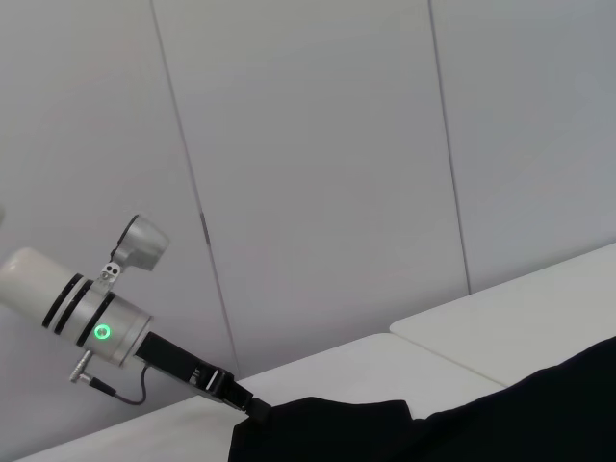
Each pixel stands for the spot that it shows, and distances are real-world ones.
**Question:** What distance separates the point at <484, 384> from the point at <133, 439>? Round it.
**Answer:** 16 inches

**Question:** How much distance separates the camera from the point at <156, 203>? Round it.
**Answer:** 31 inches

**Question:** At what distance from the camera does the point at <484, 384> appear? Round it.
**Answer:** 25 inches

